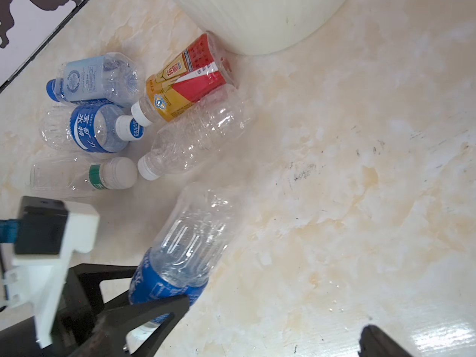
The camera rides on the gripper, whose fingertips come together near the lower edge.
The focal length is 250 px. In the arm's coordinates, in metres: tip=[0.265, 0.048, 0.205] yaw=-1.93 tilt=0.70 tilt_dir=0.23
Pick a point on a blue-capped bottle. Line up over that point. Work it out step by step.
Blue-capped bottle: pixel (99, 79)
Spot straight below the gripper: (310, 263)
Error right in the picture: about -0.251 m
Error up in the picture: about 0.217 m
Picture right, in the arm's axes = (cos(yaw), sin(yaw)) = (cos(-1.93), sin(-1.93)) = (-0.352, -0.936)
Picture up, in the arm's axes = (-sin(yaw), cos(yaw)) = (0.936, -0.352)
Move = error right * picture right + error up * picture up = -0.251 * (-0.352, -0.936) + 0.217 * (0.936, -0.352) = (0.291, 0.159) m
Goal = tip + move = (0.265, 0.048) + (0.291, 0.159) = (0.556, 0.207) m
Distance to move = sqrt(0.291^2 + 0.159^2) = 0.332 m
Already lined up (within 0.02 m)? 0.332 >= 0.02, so no
